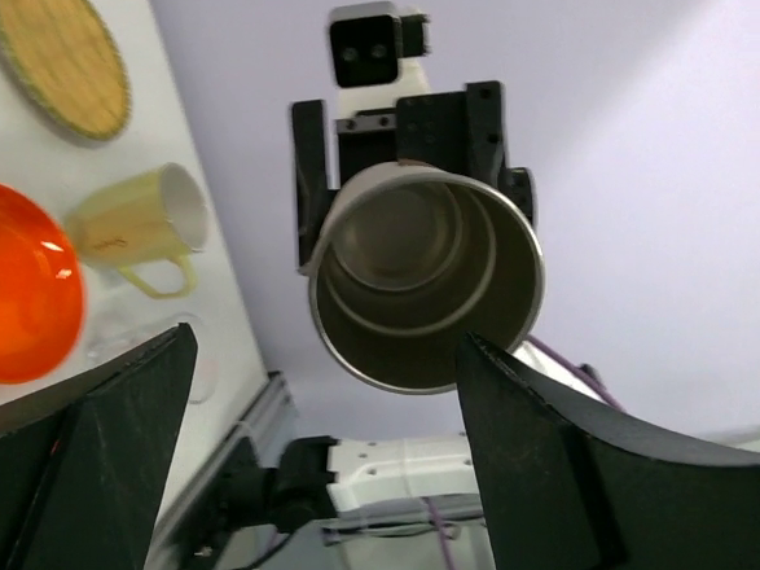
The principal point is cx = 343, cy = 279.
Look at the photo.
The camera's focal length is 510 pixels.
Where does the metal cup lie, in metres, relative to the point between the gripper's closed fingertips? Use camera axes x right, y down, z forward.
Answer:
0.044, -0.027, 0.089
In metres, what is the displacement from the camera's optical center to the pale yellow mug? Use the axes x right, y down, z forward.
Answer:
-0.168, -0.052, 0.428
